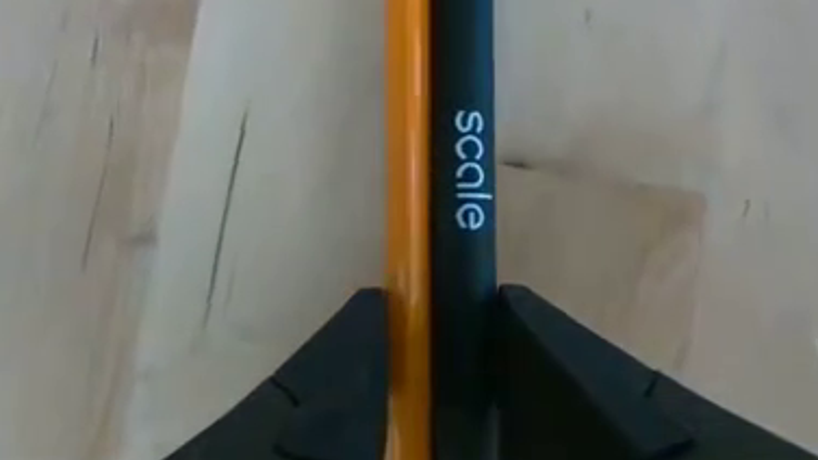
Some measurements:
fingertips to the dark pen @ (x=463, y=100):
1.4 in
